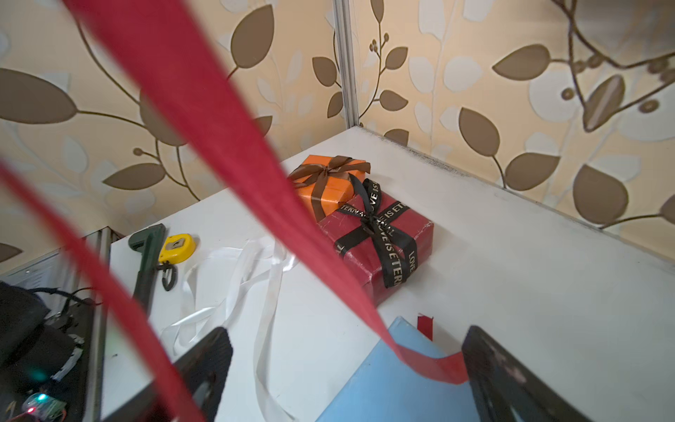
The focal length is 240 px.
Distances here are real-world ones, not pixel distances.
**Question:** Any idea how far the spot at (580, 327) is from the spot at (264, 45)? Tell me briefly.
**Answer:** About 80.2 centimetres.

**Question:** Say how far the spot at (175, 206) is from the spot at (503, 241). Tell me briefly.
**Answer:** That's roughly 79.7 centimetres.

**Question:** Estimate depth: the spot at (503, 241). Tell me briefly.
**Answer:** Looks like 39.9 centimetres.

**Question:** The spot at (269, 48) to the spot at (597, 106), how far? Tell me briefly.
**Answer:** Estimated: 68.8 centimetres.

**Question:** Check whether the distance from the camera to the spot at (580, 327) exceeds 70 centimetres. Answer yes or no.
**Answer:** no

**Question:** Which object has the greater depth, the spot at (269, 48) or the spot at (597, 106)? Tell me briefly.
**Answer:** Farther: the spot at (269, 48)

**Question:** Distance of the spot at (175, 206) from the lens? Tell me briefly.
**Answer:** Approximately 66.9 centimetres.

**Question:** Can you tell how far the spot at (411, 389) is from the camera? Tell me briefly.
**Answer:** Approximately 20.9 centimetres.

